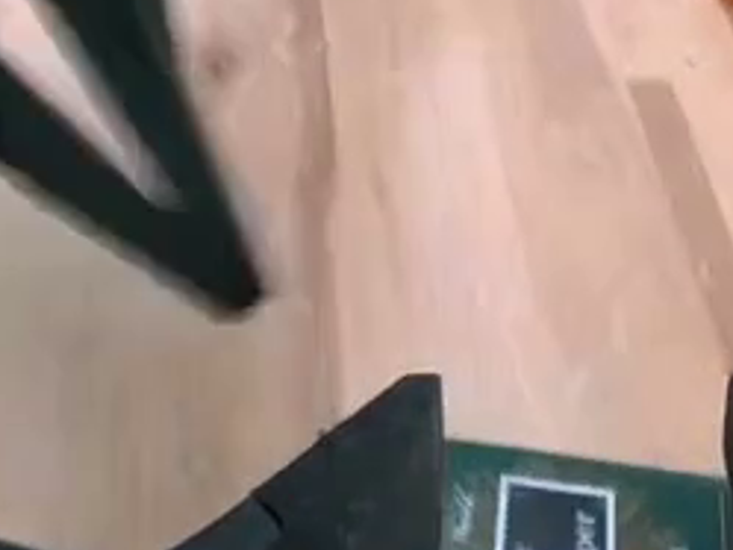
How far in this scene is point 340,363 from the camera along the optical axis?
8.60 inches

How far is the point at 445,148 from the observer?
0.258m

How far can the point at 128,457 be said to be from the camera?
20.4 centimetres

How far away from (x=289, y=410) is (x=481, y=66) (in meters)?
0.122

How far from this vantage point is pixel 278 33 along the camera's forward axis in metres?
0.280

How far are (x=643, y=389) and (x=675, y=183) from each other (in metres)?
0.068

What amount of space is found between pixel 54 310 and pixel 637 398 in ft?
0.437

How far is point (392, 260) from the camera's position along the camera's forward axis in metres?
0.236

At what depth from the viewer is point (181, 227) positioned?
0.461ft

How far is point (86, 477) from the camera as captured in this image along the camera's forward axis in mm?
201

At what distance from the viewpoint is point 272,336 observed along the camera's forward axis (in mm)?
222

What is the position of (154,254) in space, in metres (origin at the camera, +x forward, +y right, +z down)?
(0.141, -0.029, -0.003)

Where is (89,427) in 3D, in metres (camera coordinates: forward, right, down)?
(0.207, -0.056, 0.032)

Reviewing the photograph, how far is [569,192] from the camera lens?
0.825 ft

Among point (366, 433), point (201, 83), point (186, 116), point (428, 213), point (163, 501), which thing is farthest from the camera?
point (201, 83)

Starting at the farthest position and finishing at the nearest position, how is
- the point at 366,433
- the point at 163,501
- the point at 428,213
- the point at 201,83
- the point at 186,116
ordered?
the point at 201,83 > the point at 428,213 > the point at 163,501 > the point at 186,116 > the point at 366,433

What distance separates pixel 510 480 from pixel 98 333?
107 millimetres

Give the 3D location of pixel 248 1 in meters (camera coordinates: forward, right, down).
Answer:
(0.287, -0.033, -0.081)

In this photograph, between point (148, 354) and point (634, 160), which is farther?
point (634, 160)

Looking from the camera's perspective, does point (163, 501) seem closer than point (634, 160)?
Yes

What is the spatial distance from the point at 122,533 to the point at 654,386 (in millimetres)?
120

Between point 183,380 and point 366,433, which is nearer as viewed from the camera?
point 366,433

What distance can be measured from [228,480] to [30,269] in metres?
0.070
